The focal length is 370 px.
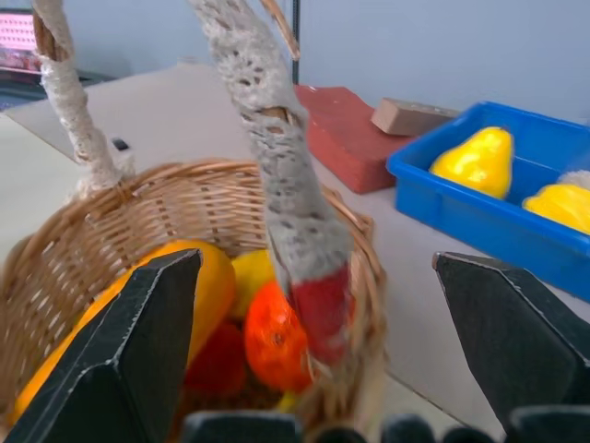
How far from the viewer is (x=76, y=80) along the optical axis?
0.186m

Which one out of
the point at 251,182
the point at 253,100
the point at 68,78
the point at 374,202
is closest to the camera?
the point at 253,100

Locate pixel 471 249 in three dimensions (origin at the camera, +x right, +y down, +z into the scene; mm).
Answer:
(157, 25, 317)

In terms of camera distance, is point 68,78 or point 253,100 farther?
point 68,78

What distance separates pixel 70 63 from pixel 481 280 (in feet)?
0.667

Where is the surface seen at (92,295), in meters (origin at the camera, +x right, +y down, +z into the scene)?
(-0.128, 0.048, 0.233)

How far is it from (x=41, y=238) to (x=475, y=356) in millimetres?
209

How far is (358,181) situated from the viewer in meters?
0.382

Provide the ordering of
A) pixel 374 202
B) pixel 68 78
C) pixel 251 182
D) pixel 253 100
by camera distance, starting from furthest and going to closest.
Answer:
pixel 374 202, pixel 251 182, pixel 68 78, pixel 253 100

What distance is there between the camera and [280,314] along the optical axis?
17.5cm

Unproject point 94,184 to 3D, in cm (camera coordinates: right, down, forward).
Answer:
(-11.9, -2.2, 21.9)

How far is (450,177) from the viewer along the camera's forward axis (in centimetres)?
34.3

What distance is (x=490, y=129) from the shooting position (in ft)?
1.105

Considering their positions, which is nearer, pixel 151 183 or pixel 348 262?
pixel 348 262

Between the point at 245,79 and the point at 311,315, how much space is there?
0.190 feet

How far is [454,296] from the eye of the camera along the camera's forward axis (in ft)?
0.297

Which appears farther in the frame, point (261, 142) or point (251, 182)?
point (251, 182)

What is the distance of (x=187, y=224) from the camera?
0.884 feet

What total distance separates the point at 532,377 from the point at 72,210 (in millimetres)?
227

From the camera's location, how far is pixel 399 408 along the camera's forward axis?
8.64 inches

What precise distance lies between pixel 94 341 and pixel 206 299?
0.425 ft

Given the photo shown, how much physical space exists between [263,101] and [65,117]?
166 mm

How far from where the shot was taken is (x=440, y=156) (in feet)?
1.313
